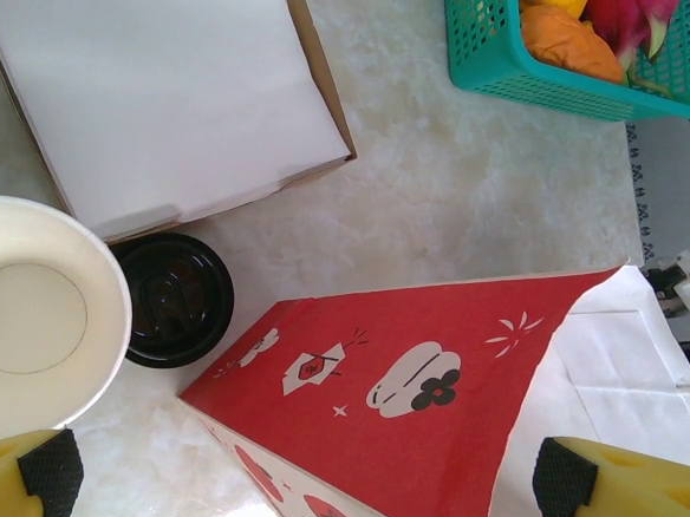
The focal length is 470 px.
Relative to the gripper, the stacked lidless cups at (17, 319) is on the left.
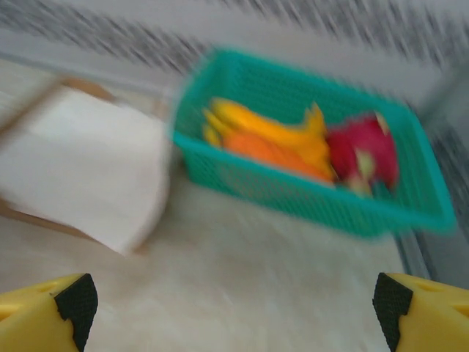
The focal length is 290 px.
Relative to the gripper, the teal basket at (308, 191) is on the right.
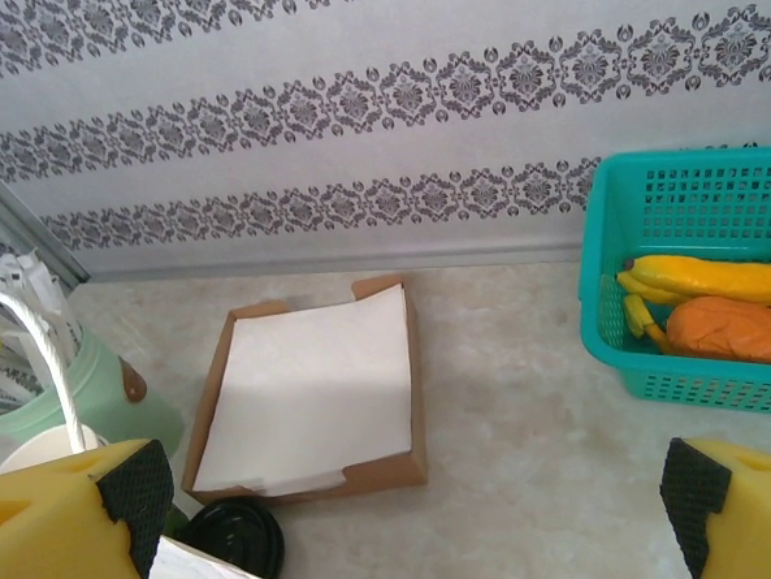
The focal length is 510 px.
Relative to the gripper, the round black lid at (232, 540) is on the left.
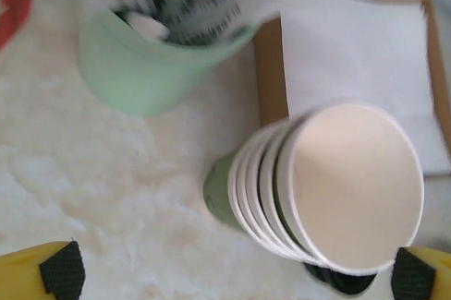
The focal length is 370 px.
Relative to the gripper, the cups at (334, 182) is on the right.
